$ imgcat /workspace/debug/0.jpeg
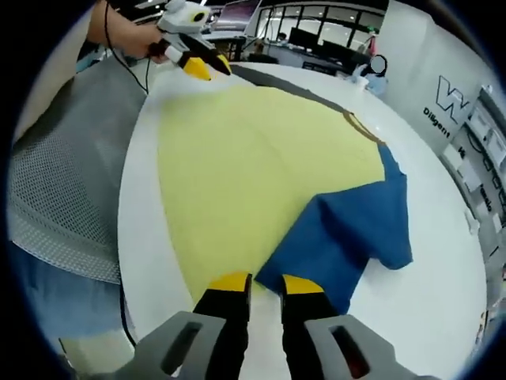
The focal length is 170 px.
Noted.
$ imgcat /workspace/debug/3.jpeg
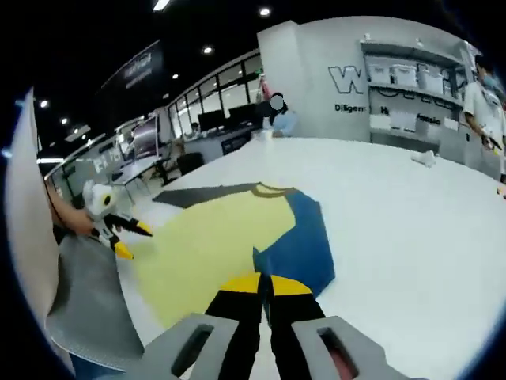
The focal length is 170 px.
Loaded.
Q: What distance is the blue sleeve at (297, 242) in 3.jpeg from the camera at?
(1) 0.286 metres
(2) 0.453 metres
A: 1
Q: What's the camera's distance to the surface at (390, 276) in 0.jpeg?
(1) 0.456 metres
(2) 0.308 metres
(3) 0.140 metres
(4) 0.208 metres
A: 3
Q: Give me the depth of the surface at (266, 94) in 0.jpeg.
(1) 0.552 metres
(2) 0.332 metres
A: 2
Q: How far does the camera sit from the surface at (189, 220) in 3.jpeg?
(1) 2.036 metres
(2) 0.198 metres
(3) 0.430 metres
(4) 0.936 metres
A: 3
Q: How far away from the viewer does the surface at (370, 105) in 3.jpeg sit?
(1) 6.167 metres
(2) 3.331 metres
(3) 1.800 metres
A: 3
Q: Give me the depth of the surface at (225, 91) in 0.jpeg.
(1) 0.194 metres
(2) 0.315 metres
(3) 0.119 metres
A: 2
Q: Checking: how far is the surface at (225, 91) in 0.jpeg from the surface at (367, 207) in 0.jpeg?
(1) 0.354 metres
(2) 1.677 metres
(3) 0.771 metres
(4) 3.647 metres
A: 1
